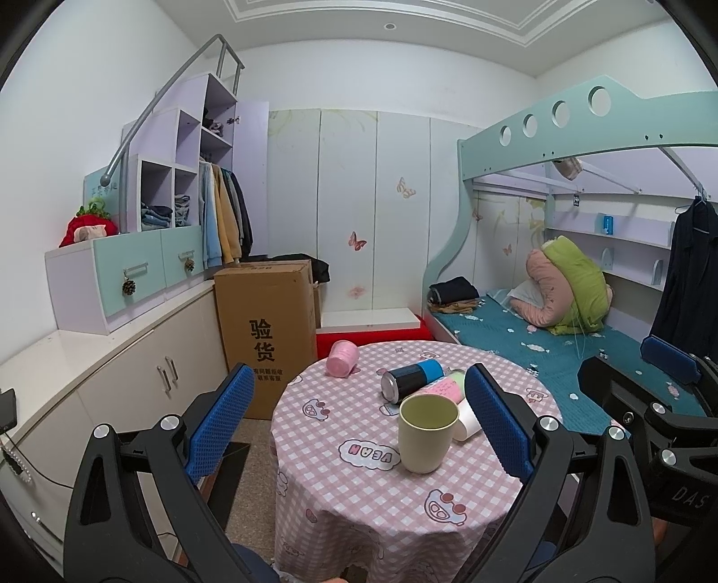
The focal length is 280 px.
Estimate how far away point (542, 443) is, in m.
0.061
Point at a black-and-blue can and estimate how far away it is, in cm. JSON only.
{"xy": [411, 379], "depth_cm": 47.4}
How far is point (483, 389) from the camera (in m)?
0.093
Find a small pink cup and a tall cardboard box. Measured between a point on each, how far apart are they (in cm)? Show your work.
Small pink cup: at (342, 358), depth ≈ 57.3 cm
Tall cardboard box: at (266, 332), depth ≈ 121.1 cm
Difference in the image plane ≈ 39.3 cm
Depth difference = 121.1 - 57.3 = 63.8 cm
Total distance = √(difference in the image plane² + depth difference²) = √(39.3² + 63.8²) = 74.9 cm
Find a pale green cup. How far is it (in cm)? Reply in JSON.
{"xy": [427, 434], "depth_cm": 28.5}
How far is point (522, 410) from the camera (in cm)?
7.5
